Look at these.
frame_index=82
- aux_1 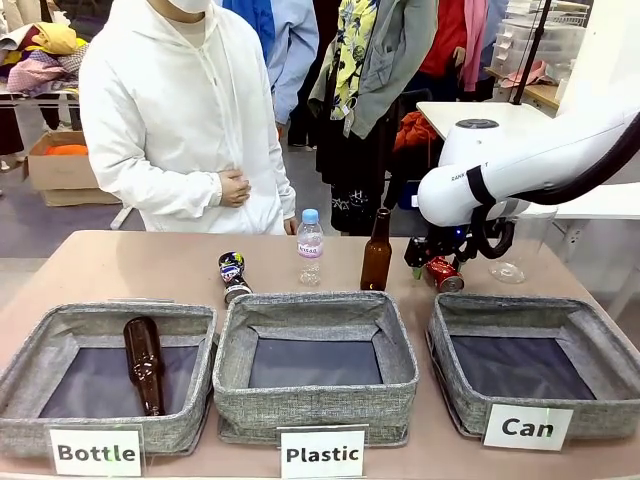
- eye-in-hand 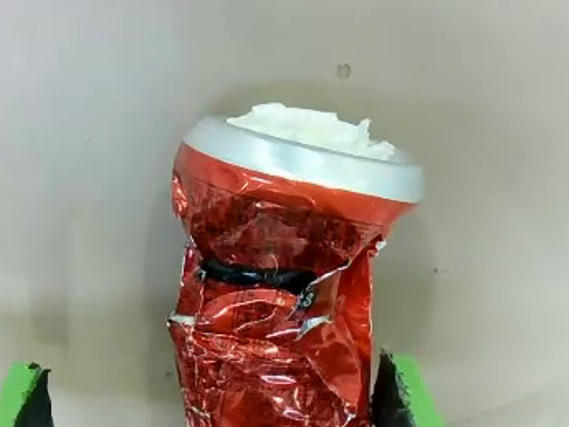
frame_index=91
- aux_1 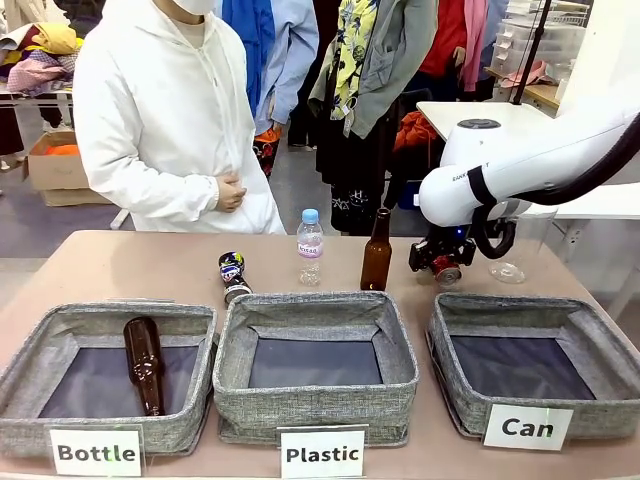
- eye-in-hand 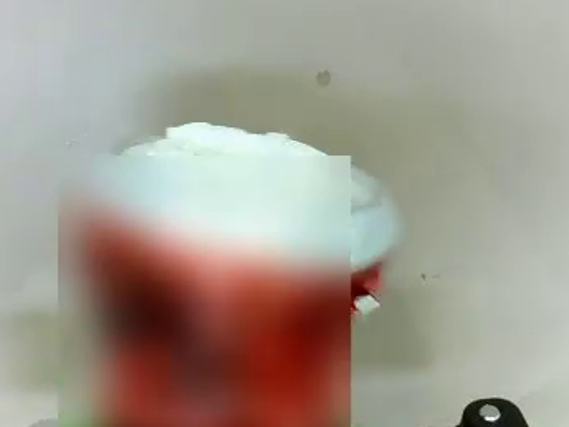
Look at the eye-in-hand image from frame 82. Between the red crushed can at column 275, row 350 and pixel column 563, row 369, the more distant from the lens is pixel column 563, row 369.
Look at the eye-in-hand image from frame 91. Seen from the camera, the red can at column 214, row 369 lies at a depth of 99 mm.
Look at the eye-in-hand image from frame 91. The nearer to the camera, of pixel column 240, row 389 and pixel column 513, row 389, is pixel column 240, row 389.
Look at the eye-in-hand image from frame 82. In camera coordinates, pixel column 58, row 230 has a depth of 145 mm.
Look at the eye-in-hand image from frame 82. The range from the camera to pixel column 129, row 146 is 141 mm.
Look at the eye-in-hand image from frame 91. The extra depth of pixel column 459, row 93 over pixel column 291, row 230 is 46 mm.
